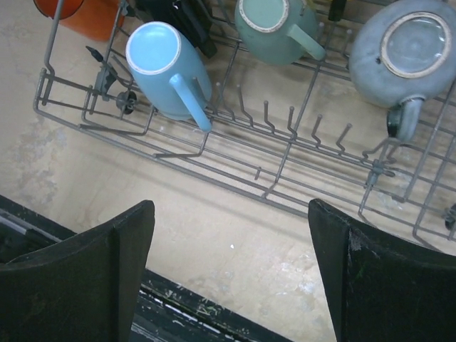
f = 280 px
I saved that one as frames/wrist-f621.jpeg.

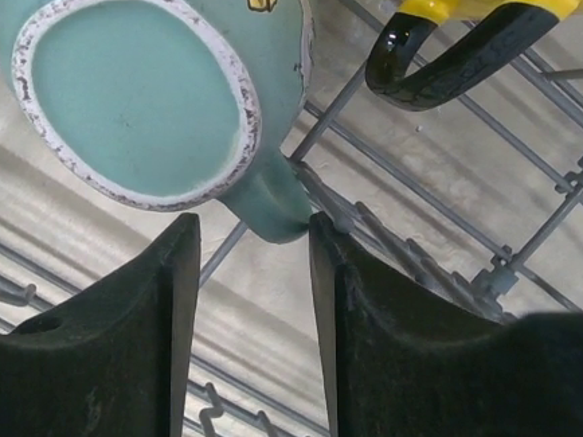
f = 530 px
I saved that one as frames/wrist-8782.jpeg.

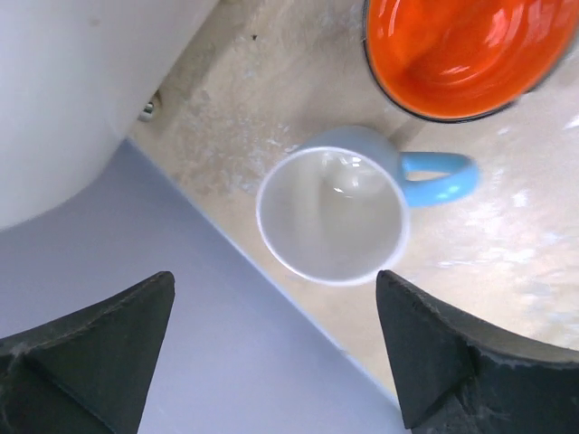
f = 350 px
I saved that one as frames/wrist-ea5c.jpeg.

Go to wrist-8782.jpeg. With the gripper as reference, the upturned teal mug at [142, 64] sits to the left.
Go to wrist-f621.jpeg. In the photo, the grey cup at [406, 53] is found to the right of the gripper.
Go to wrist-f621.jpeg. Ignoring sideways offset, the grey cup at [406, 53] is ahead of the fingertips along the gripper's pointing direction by 150 mm.
